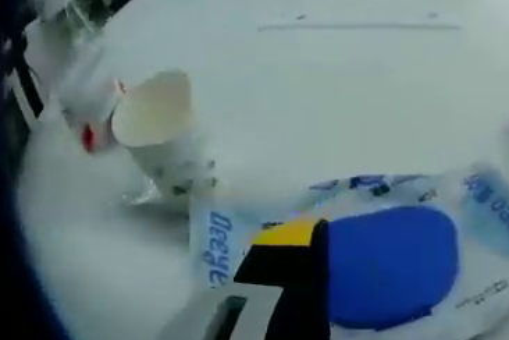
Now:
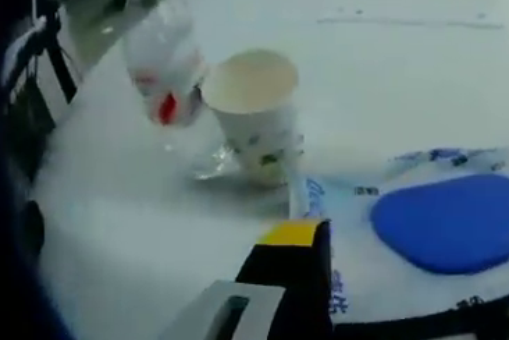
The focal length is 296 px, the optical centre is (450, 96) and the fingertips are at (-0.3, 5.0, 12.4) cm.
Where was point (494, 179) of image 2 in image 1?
[420, 212]
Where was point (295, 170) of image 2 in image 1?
[205, 202]
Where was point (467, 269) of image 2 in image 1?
[379, 323]
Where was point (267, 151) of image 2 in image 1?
[175, 182]
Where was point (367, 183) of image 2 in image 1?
[276, 217]
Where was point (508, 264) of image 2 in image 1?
[426, 319]
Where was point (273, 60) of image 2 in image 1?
[176, 85]
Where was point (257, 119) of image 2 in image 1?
[159, 150]
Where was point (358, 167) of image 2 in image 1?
[268, 199]
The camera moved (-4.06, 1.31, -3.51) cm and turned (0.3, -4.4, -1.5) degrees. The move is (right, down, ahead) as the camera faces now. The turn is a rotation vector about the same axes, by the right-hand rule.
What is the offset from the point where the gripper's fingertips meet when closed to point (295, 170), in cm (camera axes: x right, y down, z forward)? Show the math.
In image 1: (205, 202)
Lens distortion: too large to triangulate
Depth by eye: about 19.2 cm
Right of the camera: about -11.5 cm
Down from the camera: about 5.5 cm
Offset = (right, down, depth) - fingertips = (-11.5, 5.5, 19.2) - (-0.3, 5.0, 12.4) = (-11.2, 0.5, 6.8) cm
Between the fingers? no
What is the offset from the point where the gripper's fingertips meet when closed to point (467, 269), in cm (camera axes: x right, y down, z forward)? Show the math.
In image 1: (379, 323)
Lens distortion: too large to triangulate
Depth by eye: about 14.8 cm
Right of the camera: about 1.0 cm
Down from the camera: about 9.9 cm
Offset = (right, down, depth) - fingertips = (1.0, 9.9, 14.8) - (-0.3, 5.0, 12.4) = (1.3, 4.9, 2.4) cm
Between the fingers? no
